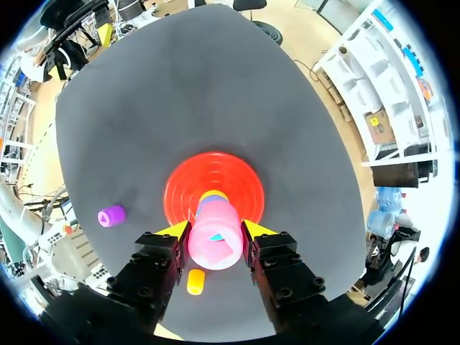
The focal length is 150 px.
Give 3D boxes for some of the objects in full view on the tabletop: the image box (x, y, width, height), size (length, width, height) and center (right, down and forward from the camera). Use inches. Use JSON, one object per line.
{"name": "purple plastic cap", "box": [98, 205, 28, 23], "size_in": [1.5, 1.3, 2.1], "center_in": [-8.6, 3.2, 8.4]}

